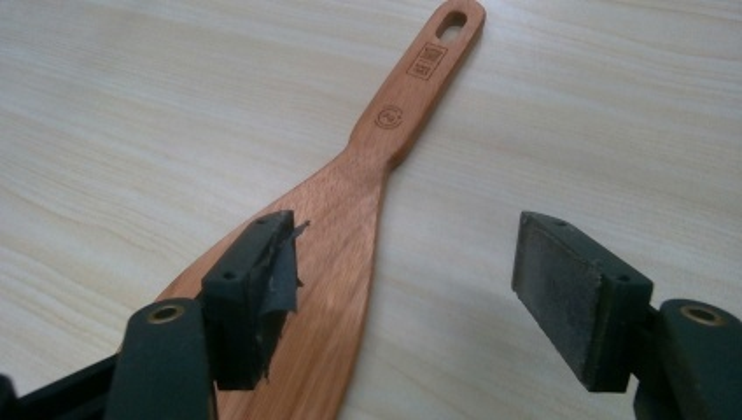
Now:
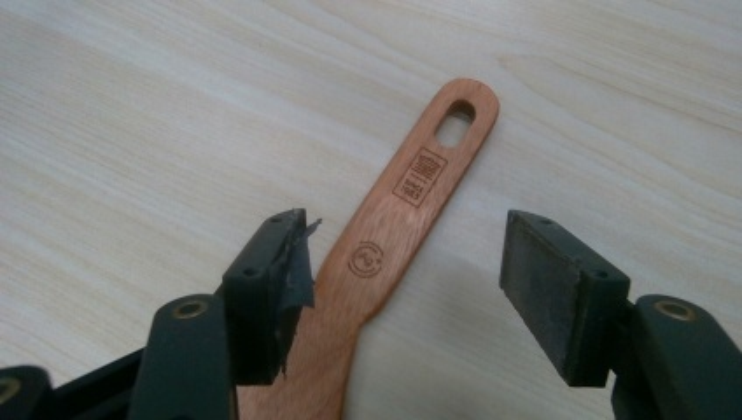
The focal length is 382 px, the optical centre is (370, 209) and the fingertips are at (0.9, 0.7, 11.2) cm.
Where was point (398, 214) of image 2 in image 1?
[411, 86]
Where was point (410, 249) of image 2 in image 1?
[423, 108]
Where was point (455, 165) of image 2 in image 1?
[454, 50]
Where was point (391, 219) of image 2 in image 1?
[406, 90]
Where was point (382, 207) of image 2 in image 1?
[399, 82]
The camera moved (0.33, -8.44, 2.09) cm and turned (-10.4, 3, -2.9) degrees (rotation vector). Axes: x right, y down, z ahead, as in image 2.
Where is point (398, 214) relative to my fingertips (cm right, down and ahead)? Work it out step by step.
Same point in image 1: (411, 86)
Lens distortion: small
With the camera's turn undone = (411, 86) rotated by (10.4, -3, 2.9) degrees = (402, 7)
Disparity in y = 7 − 214 = -207 px
Pixels from centre = 7 − 209 = -202 px
Depth = (focal length × move down − pixels from centre × move ahead) / disparity = (382 × (-8.44) − (-202) × 2.09) / (-207) = (-3224.08 − (-422.18)) / (-207) = -2801.9 / (-207) = 13.5 cm
Right of the camera = (x − centre x) × depth / focal length = (398 − 370) × 13.5 / 382 = 1.0 cm
Down from the camera = (y − centre y) × depth / focal length = (214 − 209) × 13.5 / 382 = 0.2 cm
From the fingertips = (right, down, depth) − fingertips = (1.0, 0.2, 13.5) − (0.9, 0.7, 11.2) = (0.1, -0.5, 2.3) cm
If I closed now, would that point be between the fingertips? no
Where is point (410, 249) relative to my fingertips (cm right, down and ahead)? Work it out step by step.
Same point in image 1: (423, 108)
Lens distortion: small
With the camera's turn undone = (423, 108) rotated by (10.4, -3, 2.9) degrees = (413, 33)
Disparity in y = 33 − 249 = -216 px
Pixels from centre = 33 − 209 = -176 px
Depth = (focal length × move down − pixels from centre × move ahead) / disparity = (382 × (-8.44) − (-176) × 2.09) / (-216) = (-3224.08 − (-367.84)) / (-216) = -2856.24 / (-216) = 13.2 cm
Right of the camera = (x − centre x) × depth / focal length = (410 − 370) × 13.2 / 382 = 1.4 cm
Down from the camera = (y − centre y) × depth / focal length = (249 − 209) × 13.2 / 382 = 1.4 cm
From the fingertips = (right, down, depth) − fingertips = (1.4, 1.4, 13.2) − (0.9, 0.7, 11.2) = (0.5, 0.7, 2.0) cm
If I closed now, would that point be between the fingertips? no
